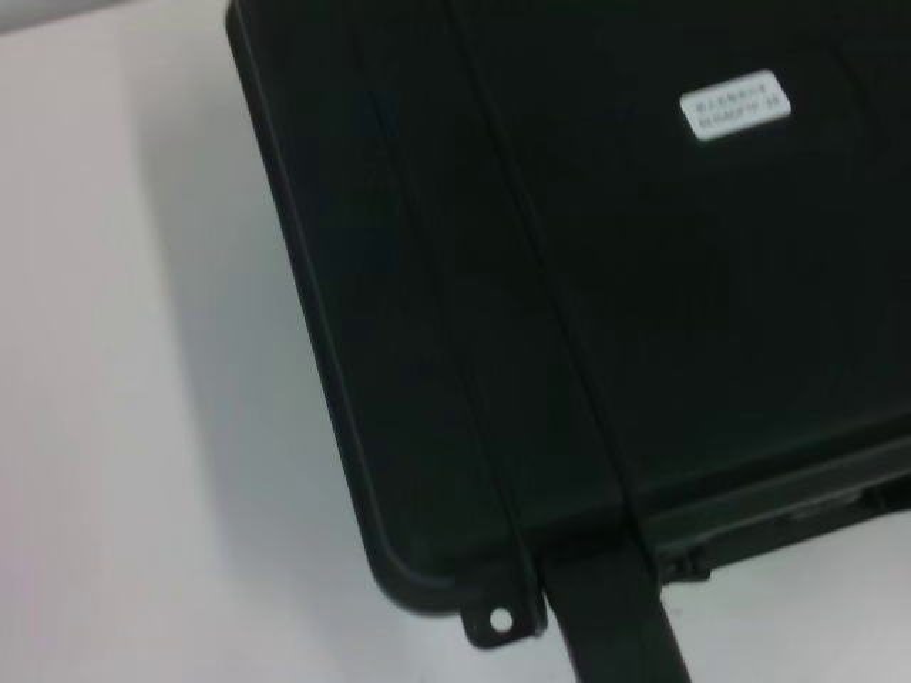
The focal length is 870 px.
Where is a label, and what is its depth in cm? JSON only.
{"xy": [745, 103], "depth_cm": 24.9}
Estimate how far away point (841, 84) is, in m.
0.25
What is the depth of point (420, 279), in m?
0.24
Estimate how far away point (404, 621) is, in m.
0.31
